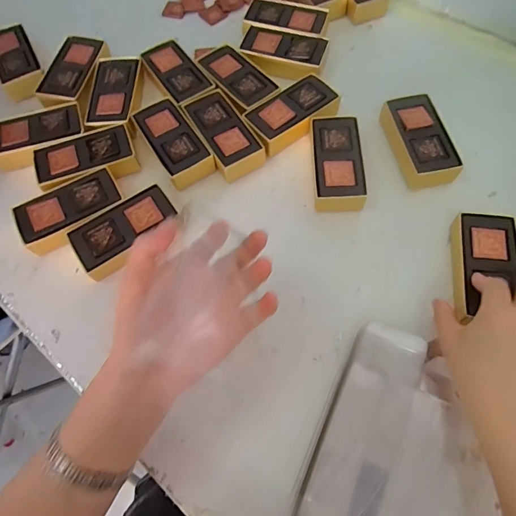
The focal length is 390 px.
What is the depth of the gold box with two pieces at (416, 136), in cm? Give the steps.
Endpoints: (401, 97), (439, 185)
Actual size ≈ 11.4 cm
Size in pixels = √((439 − 401)² + (185 − 97)²) = 96 px
Distance = focal length × actual size ÷ size in pixels = 390 × 11.4 ÷ 96 = 46.3 cm
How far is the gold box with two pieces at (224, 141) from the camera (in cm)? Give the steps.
Endpoints: (202, 96), (249, 172)
Actual size ≈ 11.1 cm
Size in pixels = √((249 − 202)² + (172 − 96)²) = 89 px
Distance = focal length × actual size ÷ size in pixels = 390 × 11.1 ÷ 89 = 48.6 cm
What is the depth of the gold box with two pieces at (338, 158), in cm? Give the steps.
Endpoints: (335, 116), (340, 212)
Actual size ≈ 11.2 cm
Size in pixels = √((340 − 335)² + (212 − 116)²) = 96 px
Distance = focal length × actual size ÷ size in pixels = 390 × 11.2 ÷ 96 = 45.5 cm
